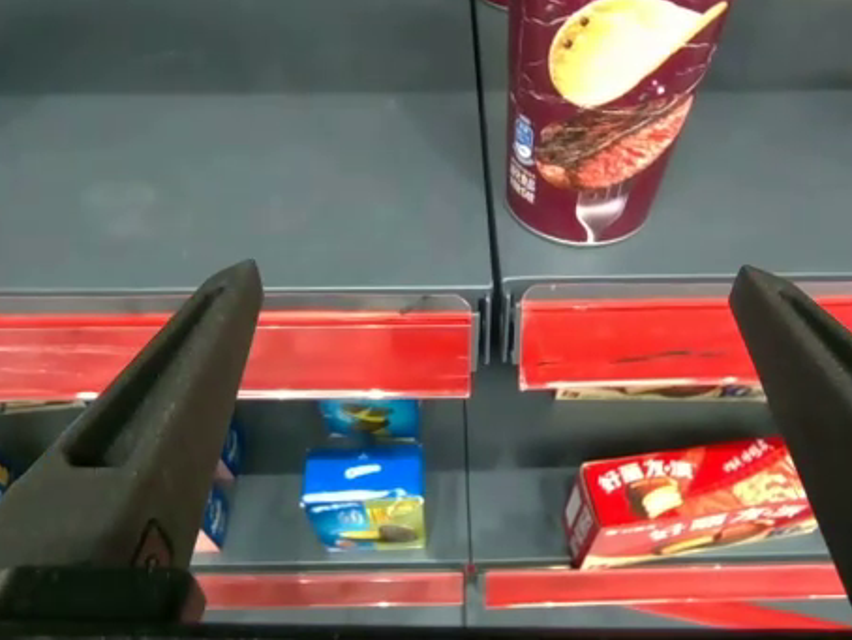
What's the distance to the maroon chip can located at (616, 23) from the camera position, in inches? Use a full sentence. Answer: Along the camera's viewing axis, the maroon chip can located at (616, 23) is 7.2 inches out.
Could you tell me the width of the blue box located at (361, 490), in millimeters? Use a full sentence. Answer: The physical width of the blue box located at (361, 490) comes out to 89 millimeters.
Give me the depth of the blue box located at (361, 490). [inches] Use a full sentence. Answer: The blue box located at (361, 490) has a depth from the camera of 17.8 inches.
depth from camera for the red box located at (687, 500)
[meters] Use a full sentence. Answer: The camera sees the red box located at (687, 500) at a depth of 0.472 meters.
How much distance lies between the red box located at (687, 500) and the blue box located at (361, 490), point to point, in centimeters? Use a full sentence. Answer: Measured in 3D, the distance from the red box located at (687, 500) to the blue box located at (361, 490) is 25.1 centimeters.
